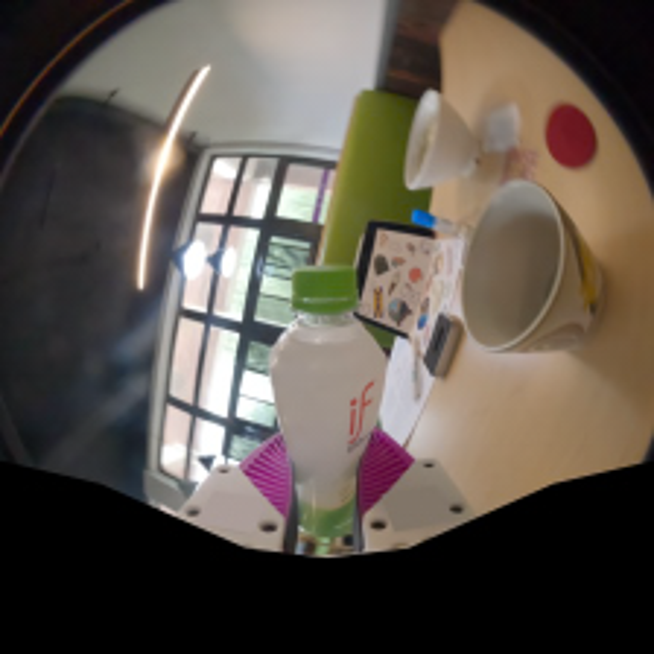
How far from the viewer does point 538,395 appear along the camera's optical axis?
0.148 m

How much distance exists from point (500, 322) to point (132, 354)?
375.0cm

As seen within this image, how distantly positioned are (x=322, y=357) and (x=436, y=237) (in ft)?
1.632

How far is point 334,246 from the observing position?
3.695ft

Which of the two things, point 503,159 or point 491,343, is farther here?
point 503,159

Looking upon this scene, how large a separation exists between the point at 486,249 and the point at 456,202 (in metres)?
0.307

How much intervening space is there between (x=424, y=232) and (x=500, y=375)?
386mm

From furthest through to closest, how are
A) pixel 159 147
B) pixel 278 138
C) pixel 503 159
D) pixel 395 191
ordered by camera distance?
pixel 278 138 → pixel 159 147 → pixel 395 191 → pixel 503 159

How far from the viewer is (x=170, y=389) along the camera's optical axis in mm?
3347

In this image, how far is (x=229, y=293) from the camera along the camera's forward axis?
3.325 meters

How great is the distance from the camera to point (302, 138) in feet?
8.995

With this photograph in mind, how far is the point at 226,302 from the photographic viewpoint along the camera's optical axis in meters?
3.326

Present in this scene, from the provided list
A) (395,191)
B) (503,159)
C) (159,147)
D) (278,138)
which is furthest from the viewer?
(278,138)

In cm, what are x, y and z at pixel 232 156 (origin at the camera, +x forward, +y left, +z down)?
(325.0, 155.0, -276.2)

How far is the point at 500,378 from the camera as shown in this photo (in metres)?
0.213

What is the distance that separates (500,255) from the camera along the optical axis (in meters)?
0.157

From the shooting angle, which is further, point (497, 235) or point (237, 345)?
point (237, 345)

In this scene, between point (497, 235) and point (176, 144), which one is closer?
point (497, 235)

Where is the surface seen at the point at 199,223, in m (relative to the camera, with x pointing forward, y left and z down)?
(3.332, 1.950, -1.573)

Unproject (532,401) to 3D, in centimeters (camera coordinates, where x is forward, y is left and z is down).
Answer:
(15.4, -17.3, 6.3)

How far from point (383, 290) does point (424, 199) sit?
2.363 ft

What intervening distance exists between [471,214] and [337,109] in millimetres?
2542

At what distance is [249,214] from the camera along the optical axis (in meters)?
3.297
